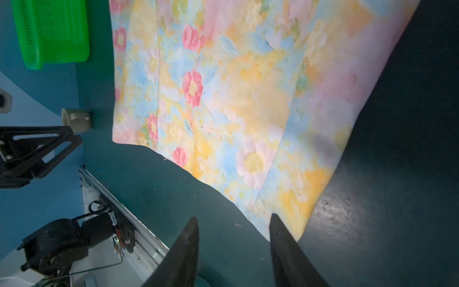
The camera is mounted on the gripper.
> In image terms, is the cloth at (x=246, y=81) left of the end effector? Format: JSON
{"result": false}
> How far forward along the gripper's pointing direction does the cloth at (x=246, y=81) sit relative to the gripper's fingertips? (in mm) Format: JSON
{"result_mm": 109}
